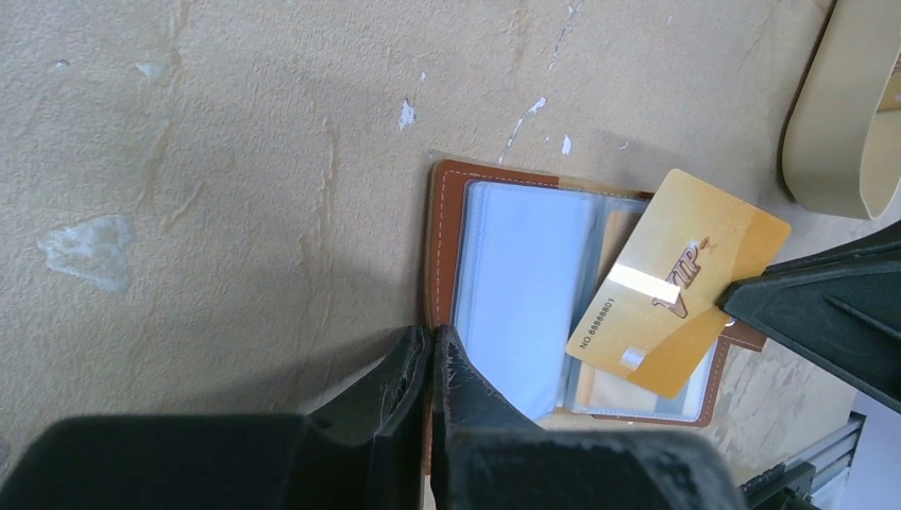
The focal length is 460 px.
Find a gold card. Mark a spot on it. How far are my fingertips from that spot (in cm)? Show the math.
Where the fingertips would meet: at (433, 336), depth ≈ 14.8 cm
Gold card: at (704, 241), depth ≈ 17.4 cm
Ahead = object depth - fingertip depth = 17.4 - 14.8 = 2.6 cm
Right of the fingertips ≈ 10.3 cm
Down from the fingertips ≈ -3.2 cm
Distance = sqrt(ahead^2 + right^2 + down^2) = sqrt(2.6^2 + 10.3^2 + (-3.2)^2) = 11.1 cm
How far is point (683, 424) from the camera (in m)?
0.211
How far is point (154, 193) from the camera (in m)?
0.103
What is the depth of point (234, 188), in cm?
11.3
